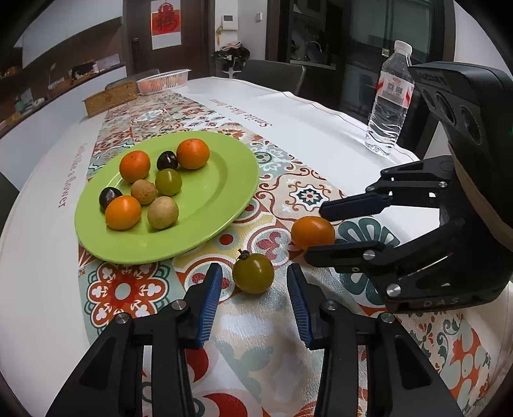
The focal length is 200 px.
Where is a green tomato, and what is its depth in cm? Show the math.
Pixel: (253, 271)
Endpoints: (233, 268), (273, 277)
Apparent size = sqrt((273 - 233)^2 + (277 - 268)^2) = 41 px
Actual size ≈ 2.7 cm
Depth = focal length * actual size / apparent size = 200 * 2.7 / 41 = 13.2 cm
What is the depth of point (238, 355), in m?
0.103
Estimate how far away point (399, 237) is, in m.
0.168
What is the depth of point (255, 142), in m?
0.285
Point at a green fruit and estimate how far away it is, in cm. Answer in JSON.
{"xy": [168, 180], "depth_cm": 17.9}
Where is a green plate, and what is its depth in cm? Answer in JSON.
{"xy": [216, 191], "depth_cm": 19.3}
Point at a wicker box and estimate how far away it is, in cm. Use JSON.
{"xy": [109, 94], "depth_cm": 55.0}
